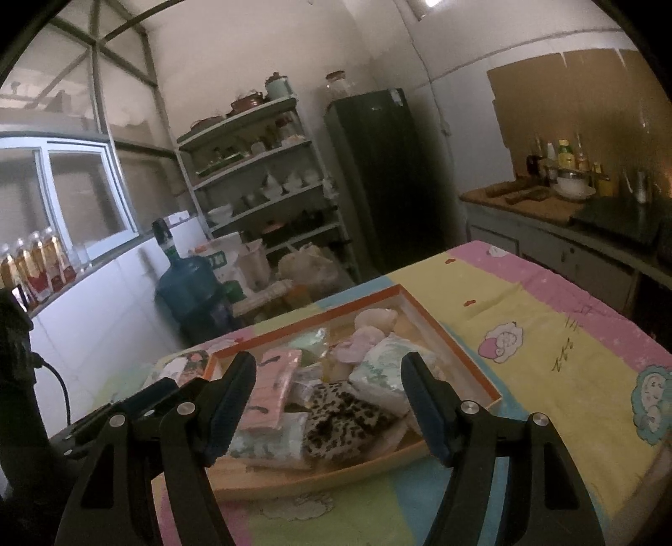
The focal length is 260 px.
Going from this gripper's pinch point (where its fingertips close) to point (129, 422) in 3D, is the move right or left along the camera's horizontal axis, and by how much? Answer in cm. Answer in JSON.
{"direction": "left", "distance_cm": 7.1}

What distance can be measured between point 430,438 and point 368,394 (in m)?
0.104

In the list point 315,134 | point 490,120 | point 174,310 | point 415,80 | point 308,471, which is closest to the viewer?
point 308,471

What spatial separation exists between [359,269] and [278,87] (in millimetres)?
1663

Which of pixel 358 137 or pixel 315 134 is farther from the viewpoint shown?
pixel 315 134

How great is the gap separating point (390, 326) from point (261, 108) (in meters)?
1.935

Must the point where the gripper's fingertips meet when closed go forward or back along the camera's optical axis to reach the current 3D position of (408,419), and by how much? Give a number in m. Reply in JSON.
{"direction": "forward", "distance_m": 0.044}

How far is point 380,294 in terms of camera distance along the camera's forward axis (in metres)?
0.355

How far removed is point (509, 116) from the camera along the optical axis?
912mm

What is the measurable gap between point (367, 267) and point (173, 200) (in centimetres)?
176.4

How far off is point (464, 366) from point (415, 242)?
1.837 metres

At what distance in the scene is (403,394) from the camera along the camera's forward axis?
167 millimetres

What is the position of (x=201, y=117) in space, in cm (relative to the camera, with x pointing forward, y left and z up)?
(168.9, 112.4, 147.7)

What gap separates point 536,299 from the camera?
25.7 cm

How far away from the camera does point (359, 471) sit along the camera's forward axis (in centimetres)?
15.3

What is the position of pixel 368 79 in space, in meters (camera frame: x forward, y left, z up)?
(1.802, -0.349, 1.923)

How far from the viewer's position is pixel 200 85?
1.557m

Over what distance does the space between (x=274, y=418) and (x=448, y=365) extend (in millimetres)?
175

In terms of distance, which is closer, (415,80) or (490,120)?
(490,120)

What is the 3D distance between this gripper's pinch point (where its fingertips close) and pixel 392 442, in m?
0.100

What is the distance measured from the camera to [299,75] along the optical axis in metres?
1.703

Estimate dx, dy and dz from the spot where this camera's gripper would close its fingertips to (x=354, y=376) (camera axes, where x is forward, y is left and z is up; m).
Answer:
(0.059, -0.017, -0.031)

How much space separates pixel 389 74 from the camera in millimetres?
1657

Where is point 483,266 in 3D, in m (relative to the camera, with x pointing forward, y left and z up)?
(0.373, -0.251, 0.034)

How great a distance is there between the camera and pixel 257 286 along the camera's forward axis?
145.8cm

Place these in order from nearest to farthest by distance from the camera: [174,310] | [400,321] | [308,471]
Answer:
1. [308,471]
2. [400,321]
3. [174,310]

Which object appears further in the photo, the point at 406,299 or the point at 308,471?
the point at 406,299
